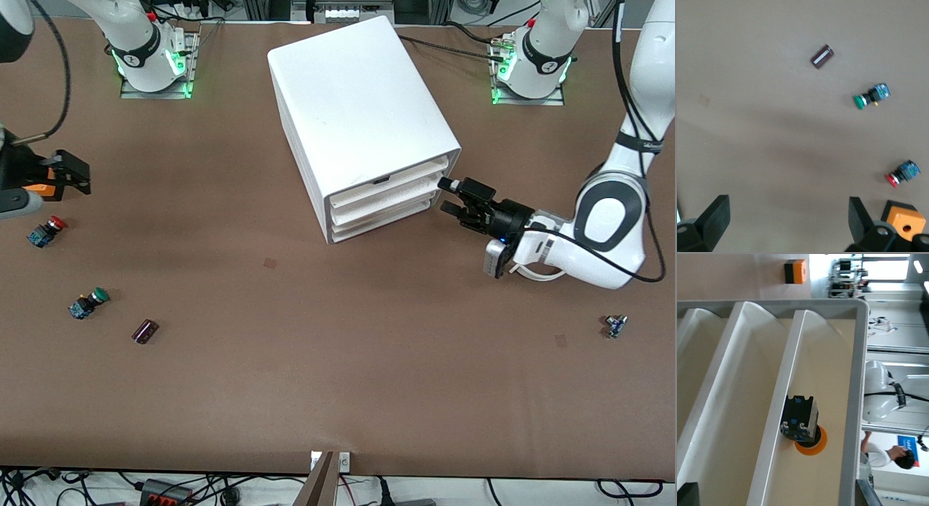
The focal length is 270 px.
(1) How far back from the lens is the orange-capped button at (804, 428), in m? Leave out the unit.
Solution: 0.227
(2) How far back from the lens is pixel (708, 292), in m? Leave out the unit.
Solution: 0.501
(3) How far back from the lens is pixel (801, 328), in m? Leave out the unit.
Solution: 0.266
